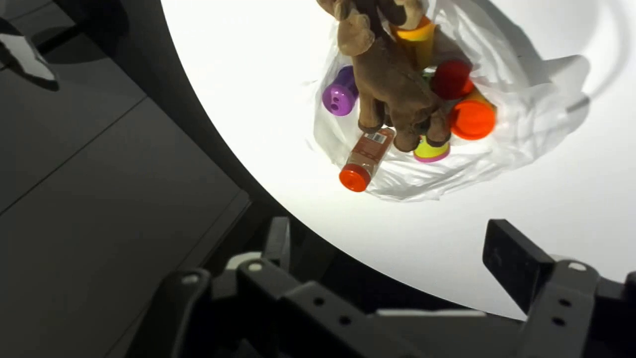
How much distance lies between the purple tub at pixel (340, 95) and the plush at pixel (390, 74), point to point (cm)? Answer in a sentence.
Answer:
That's roughly 12.0 centimetres.
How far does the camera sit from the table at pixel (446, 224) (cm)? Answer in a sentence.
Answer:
The camera is 67.1 centimetres from the table at pixel (446, 224).
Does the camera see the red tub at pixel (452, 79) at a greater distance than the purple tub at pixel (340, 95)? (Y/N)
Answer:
N.
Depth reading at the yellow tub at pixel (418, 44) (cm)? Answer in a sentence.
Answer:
Its depth is about 38.6 centimetres.
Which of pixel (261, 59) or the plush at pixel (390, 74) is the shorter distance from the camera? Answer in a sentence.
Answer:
The plush at pixel (390, 74) is nearer the lens.
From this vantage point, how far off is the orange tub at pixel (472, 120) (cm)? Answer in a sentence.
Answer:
It's 41.4 centimetres away.
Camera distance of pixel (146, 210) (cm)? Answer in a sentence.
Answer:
The camera is 229.2 centimetres from pixel (146, 210).
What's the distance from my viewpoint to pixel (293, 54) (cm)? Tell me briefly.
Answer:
About 54.1 centimetres from the camera.
